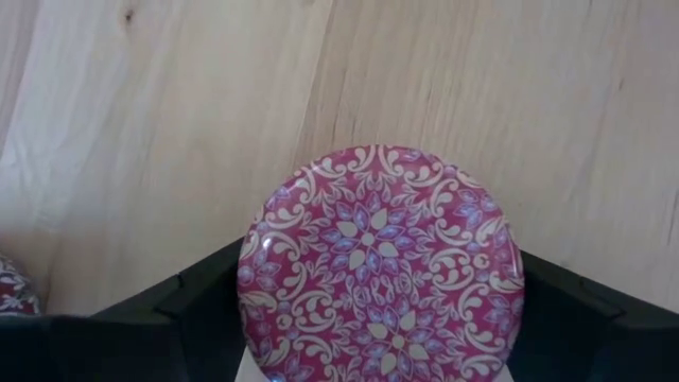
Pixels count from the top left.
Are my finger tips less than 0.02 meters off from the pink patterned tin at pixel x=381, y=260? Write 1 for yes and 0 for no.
0

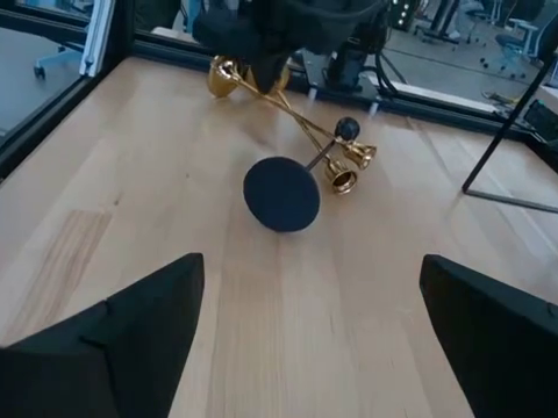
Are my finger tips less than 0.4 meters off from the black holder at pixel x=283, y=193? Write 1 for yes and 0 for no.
1

